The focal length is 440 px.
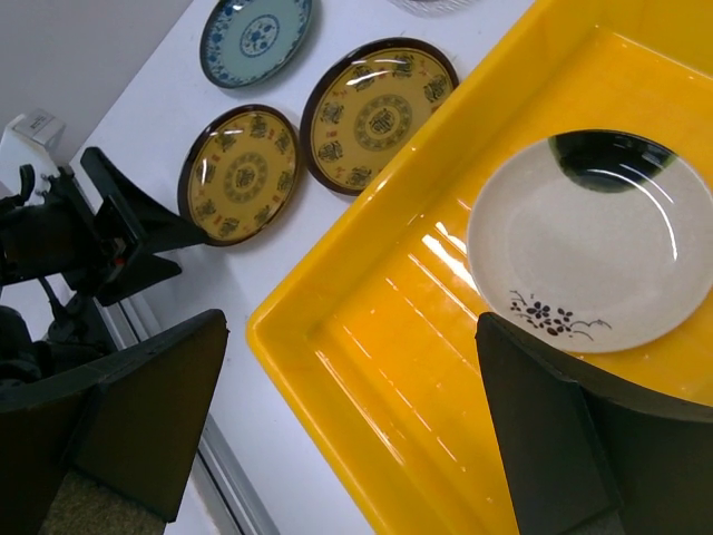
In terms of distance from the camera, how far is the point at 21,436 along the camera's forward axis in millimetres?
62

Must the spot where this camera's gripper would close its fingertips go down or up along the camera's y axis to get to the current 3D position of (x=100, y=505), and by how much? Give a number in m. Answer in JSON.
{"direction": "down", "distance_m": 0.026}

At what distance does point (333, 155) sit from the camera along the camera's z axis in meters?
0.403

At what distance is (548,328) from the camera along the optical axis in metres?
0.285

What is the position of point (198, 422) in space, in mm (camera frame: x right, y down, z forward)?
(-48, 46, 125)

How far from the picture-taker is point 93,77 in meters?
0.546

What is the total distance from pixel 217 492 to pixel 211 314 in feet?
1.031

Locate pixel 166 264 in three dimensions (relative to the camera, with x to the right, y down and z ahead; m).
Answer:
(-0.201, 0.000, 0.437)

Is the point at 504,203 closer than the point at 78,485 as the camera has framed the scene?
No

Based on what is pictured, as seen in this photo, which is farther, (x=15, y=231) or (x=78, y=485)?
(x=15, y=231)

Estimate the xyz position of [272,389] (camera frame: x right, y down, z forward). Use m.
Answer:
(-0.081, 0.108, 0.378)

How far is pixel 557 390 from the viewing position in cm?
8.6

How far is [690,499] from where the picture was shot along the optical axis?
5.5cm

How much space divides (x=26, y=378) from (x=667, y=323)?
48.3cm

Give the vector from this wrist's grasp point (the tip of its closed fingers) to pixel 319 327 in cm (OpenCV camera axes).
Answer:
(-3.3, 3.2, 20.9)

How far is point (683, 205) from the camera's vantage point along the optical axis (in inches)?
10.51

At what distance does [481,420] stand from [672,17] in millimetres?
291

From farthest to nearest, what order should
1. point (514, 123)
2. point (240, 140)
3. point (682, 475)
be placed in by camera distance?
point (240, 140), point (514, 123), point (682, 475)

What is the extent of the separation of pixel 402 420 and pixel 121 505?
0.844 ft

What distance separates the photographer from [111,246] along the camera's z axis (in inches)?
13.87

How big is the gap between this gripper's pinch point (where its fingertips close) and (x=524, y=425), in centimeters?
6.6

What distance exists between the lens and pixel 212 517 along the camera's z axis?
1.209 ft

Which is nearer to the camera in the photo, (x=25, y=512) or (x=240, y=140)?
(x=25, y=512)

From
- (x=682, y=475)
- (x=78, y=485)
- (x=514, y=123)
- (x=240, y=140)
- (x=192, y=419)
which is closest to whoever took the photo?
(x=682, y=475)

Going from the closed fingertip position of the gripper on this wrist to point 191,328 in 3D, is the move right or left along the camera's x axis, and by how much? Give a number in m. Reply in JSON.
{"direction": "left", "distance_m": 0.043}

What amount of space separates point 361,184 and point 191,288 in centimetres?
20.8

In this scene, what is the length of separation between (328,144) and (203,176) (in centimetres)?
15.0
